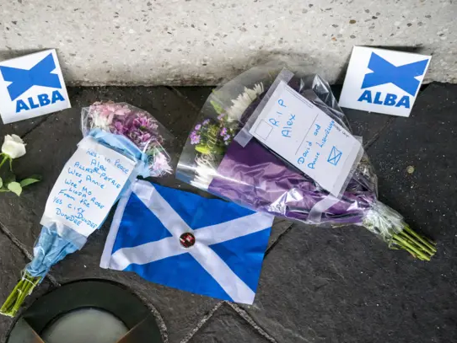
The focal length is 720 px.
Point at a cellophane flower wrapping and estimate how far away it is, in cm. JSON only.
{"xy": [272, 171], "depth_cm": 124.3}
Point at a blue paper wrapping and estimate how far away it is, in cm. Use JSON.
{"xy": [69, 237], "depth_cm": 131.6}
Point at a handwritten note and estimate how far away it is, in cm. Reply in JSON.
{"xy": [307, 138], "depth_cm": 126.5}
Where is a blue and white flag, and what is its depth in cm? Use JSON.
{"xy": [188, 241], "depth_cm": 136.0}
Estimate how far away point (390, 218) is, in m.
1.313
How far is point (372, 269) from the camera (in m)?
1.361
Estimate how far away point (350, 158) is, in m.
1.274
